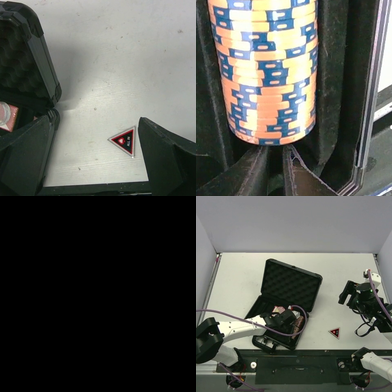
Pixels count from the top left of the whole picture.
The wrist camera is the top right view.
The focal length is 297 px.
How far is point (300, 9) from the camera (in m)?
0.095
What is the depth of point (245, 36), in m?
0.097
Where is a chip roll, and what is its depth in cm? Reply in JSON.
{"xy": [267, 50], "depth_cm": 9.9}
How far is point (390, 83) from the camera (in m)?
0.187
